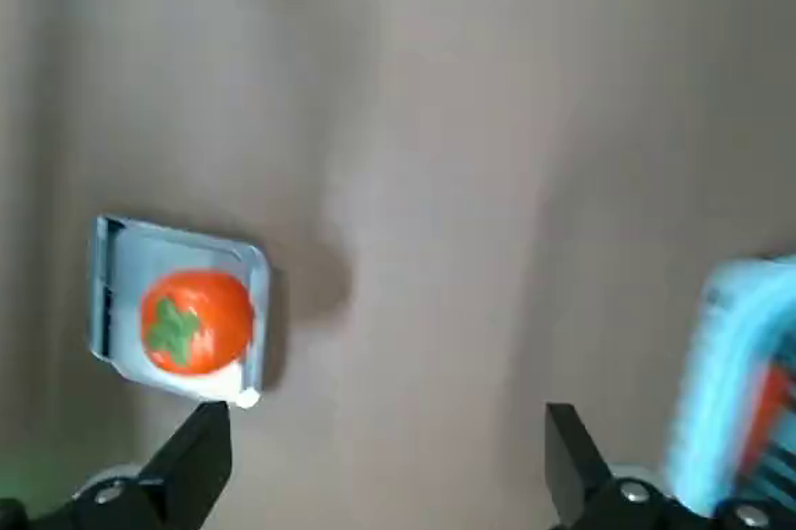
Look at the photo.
1. How far must the jaws travel forward to reach the level of the tomato at 199,315?
About 22 centimeters
2. how far left-right is the tomato at 199,315 relative to the hand
Left 15 centimeters
